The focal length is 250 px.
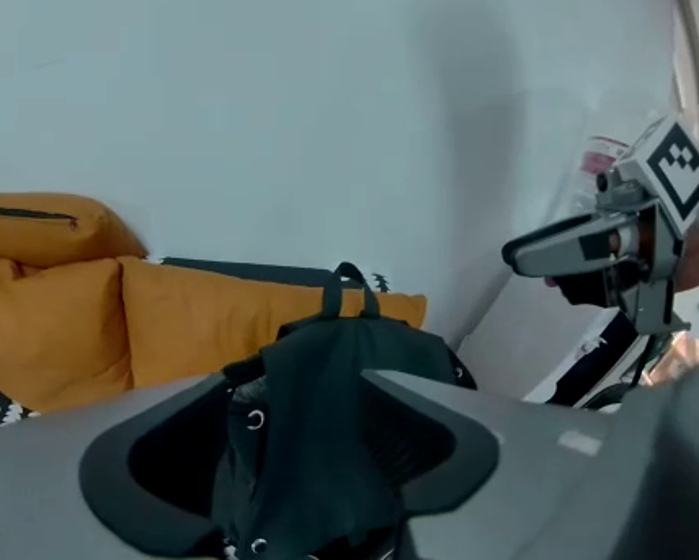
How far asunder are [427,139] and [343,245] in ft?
0.93

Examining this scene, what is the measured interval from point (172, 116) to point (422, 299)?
577 mm

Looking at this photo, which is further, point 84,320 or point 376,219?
point 376,219

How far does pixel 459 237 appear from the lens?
637mm

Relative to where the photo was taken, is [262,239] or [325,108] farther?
[262,239]

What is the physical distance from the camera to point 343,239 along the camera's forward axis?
53.3 cm

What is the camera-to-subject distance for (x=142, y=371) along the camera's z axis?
0.973ft

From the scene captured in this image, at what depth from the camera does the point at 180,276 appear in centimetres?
30.7

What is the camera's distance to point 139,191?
32.8cm

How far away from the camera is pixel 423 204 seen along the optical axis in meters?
0.54

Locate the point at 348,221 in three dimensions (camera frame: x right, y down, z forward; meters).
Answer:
(0.000, -0.124, 0.512)

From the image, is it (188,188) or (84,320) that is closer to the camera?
(84,320)

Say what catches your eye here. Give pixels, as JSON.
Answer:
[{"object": "backpack", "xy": [325, 399]}]

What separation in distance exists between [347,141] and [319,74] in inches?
4.99

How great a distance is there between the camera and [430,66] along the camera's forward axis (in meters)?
0.37

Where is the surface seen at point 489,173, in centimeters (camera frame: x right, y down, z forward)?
(34.6, -24.7, 54.6)

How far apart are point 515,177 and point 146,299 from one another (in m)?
0.84

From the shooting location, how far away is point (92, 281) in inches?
8.69
